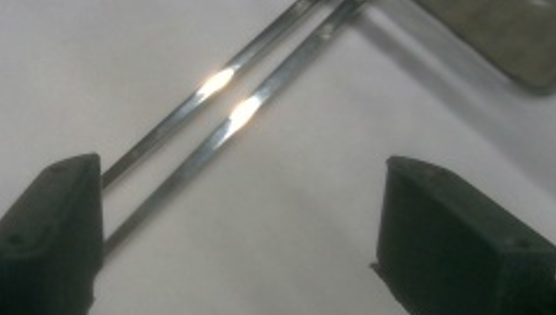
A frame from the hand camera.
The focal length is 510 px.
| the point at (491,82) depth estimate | 203 millimetres. |
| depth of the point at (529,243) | 74 millimetres. |
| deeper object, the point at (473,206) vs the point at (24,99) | The point at (24,99). |
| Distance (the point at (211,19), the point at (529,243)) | 157 millimetres. |
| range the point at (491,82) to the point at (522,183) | 39 millimetres. |
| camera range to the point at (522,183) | 192 millimetres. |
